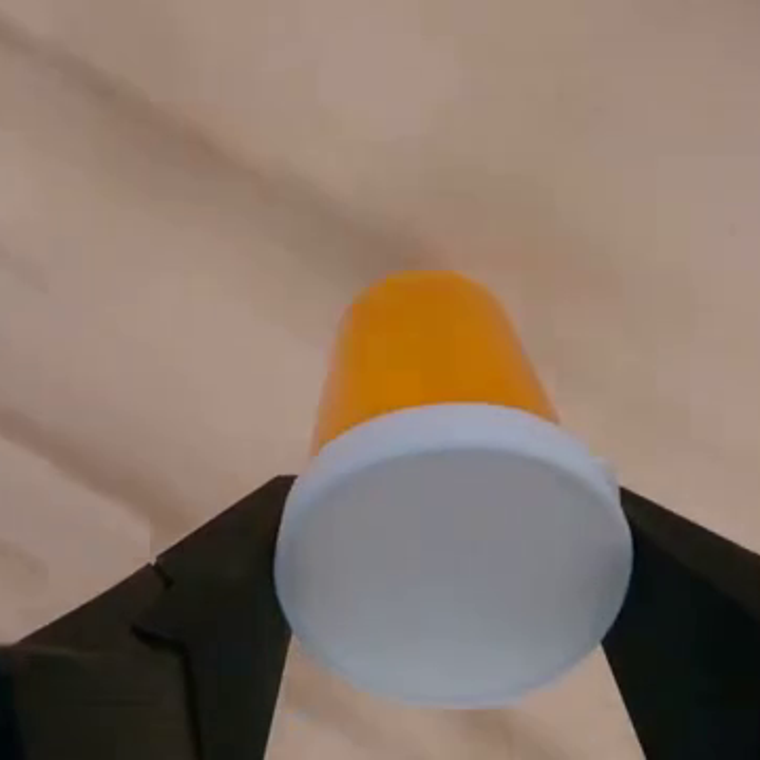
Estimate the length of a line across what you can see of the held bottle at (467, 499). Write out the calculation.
Real span ~ 4.2 cm
Edge pixels: (310, 450), (633, 552)
Apparent span = sqrt((633 - 310)**2 + (552 - 450)**2) = 339 px
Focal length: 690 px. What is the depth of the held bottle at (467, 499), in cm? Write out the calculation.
Depth = focal length * real span / apparent span = 690 * 4.2 / 339 = 8.5 cm
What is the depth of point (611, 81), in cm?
18.8
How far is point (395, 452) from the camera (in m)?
0.077
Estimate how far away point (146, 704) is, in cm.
5.1
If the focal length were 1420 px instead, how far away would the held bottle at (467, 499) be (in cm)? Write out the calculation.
Depth = focal length * real span / apparent span = 1420 * 4.2 / 339 = 17.6 cm
